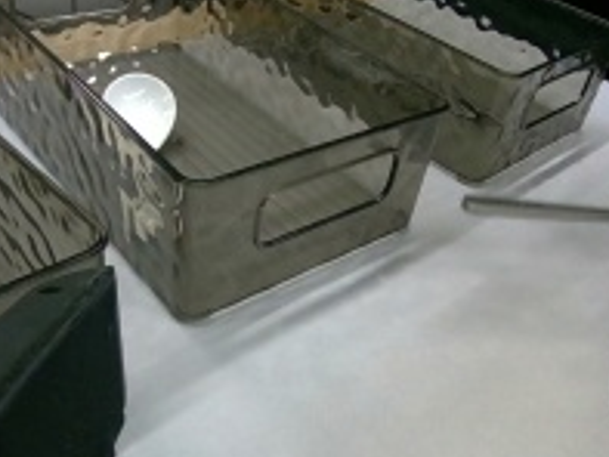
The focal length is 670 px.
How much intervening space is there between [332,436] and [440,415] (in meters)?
0.049

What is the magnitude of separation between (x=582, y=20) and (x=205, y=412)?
391mm

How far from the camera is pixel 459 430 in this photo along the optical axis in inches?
10.68

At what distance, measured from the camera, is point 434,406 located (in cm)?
27.9

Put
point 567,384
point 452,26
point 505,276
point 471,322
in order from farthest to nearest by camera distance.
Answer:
point 452,26, point 505,276, point 471,322, point 567,384

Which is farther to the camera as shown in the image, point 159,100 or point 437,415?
point 159,100

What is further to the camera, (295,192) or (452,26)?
(452,26)

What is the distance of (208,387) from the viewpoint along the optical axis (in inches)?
10.66

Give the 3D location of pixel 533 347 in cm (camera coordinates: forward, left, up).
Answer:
(31.6, -10.9, -5.7)

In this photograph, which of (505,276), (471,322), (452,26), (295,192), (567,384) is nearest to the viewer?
(567,384)

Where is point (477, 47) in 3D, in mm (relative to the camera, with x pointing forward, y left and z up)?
(551, -141, 147)

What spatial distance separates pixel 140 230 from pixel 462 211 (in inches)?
7.62

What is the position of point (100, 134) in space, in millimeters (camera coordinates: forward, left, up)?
(297, 89, 41)

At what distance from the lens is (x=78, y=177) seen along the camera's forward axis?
33.7cm

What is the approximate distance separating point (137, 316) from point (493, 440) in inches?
6.31

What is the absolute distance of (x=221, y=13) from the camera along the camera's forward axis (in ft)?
1.527

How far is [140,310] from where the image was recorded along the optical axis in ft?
0.982

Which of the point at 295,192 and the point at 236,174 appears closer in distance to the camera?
the point at 236,174

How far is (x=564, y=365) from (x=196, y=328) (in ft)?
0.560

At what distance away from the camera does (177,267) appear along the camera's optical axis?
0.279 meters

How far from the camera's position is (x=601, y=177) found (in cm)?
45.4

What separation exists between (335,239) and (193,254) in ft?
0.264

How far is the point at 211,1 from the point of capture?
0.468 m
